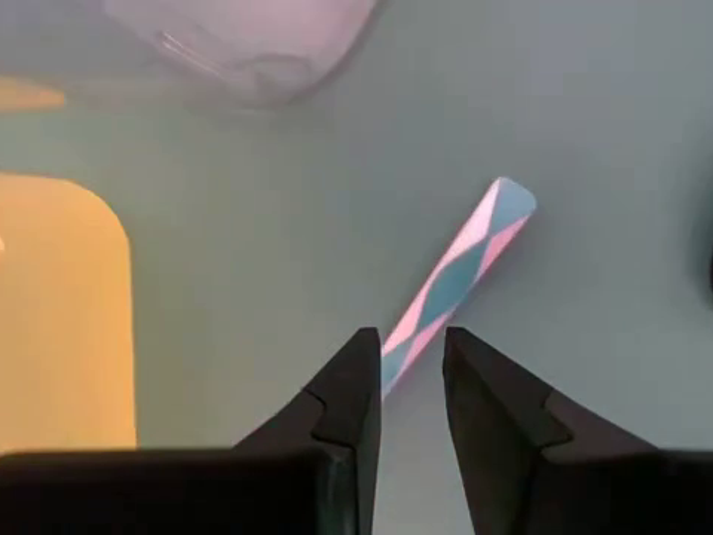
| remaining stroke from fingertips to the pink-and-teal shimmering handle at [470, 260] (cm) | 2 |
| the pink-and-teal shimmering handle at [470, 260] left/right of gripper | right |
